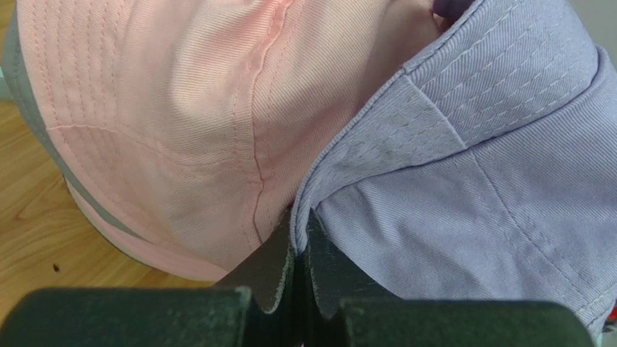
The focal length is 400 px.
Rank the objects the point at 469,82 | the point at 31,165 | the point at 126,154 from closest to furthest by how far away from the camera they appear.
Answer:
1. the point at 469,82
2. the point at 126,154
3. the point at 31,165

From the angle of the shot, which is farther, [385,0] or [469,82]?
[385,0]

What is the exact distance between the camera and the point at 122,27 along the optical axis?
0.154 meters

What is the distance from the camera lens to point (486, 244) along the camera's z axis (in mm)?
145

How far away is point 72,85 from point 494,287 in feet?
0.611

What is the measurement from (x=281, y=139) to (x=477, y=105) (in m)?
0.062

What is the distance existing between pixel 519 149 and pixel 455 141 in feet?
0.076

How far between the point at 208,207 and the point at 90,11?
0.091 m

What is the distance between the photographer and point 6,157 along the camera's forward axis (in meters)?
0.326

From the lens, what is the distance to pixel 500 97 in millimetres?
118

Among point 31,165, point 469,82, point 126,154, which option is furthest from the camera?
point 31,165

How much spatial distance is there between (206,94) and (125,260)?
24.5cm

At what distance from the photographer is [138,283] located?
325 millimetres

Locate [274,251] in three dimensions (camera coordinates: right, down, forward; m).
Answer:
(-0.009, 0.020, 0.103)

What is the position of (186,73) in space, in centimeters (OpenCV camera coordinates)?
(-4.1, -3.4, 13.6)

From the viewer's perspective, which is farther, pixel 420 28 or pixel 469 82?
pixel 420 28

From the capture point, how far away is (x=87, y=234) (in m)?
0.327

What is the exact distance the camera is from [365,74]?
13.6cm

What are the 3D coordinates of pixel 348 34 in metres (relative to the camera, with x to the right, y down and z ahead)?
(0.013, -0.044, 0.128)

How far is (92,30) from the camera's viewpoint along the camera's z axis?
158mm

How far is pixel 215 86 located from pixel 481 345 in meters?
0.122

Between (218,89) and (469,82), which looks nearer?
(469,82)

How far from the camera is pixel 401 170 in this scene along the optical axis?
0.138m
